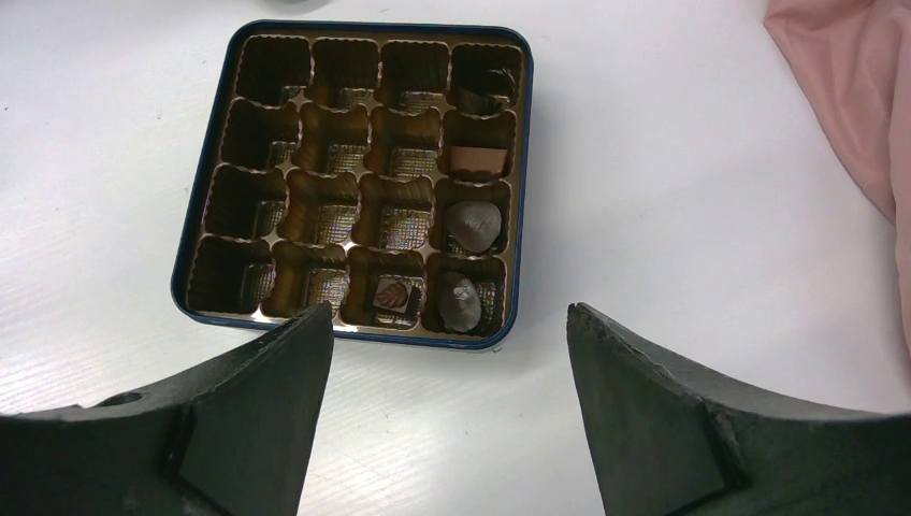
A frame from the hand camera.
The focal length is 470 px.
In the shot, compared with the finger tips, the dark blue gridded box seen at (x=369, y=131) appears higher.
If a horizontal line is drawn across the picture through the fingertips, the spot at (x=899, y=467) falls below it.
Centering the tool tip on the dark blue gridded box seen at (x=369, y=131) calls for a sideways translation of 4.8 cm to the left.
